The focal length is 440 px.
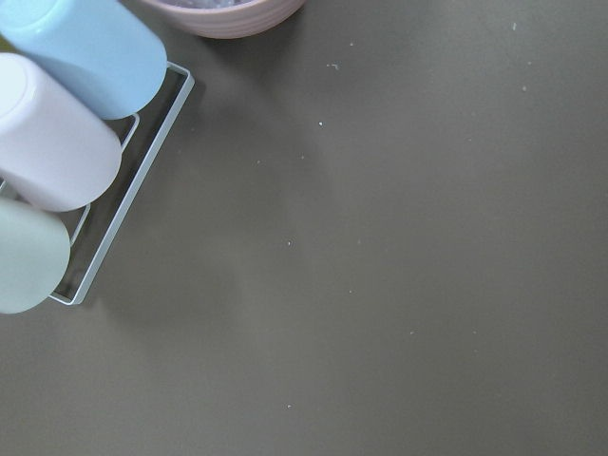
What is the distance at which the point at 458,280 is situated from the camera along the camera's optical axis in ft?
1.20

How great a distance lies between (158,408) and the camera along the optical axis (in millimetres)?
363

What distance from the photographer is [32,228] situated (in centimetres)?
27.4

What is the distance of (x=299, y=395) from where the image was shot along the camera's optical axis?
1.180ft

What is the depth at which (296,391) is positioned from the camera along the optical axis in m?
0.36

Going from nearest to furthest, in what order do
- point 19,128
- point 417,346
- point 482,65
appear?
point 19,128, point 417,346, point 482,65

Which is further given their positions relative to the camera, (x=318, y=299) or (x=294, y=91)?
(x=294, y=91)

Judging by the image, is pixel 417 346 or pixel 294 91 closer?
pixel 417 346

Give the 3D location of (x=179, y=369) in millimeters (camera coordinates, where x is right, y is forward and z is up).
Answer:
(-104, 367, -115)

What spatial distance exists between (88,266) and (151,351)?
0.09m

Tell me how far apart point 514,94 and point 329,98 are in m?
0.16

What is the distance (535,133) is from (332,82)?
18.1cm

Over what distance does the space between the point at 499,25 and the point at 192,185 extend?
1.008 feet

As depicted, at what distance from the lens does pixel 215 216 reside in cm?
38.2

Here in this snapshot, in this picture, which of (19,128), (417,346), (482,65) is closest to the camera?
(19,128)

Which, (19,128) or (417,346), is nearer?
(19,128)

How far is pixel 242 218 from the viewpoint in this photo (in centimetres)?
38.1

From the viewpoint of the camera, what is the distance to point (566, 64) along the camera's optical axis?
0.39 metres

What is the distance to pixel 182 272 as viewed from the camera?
0.38 meters

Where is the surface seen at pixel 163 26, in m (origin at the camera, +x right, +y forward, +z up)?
(-0.130, 0.408, 0.189)

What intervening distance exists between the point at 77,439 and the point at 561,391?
0.40m

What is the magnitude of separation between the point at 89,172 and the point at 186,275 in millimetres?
124

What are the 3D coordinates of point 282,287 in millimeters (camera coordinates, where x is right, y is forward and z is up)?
(-18, 372, -48)
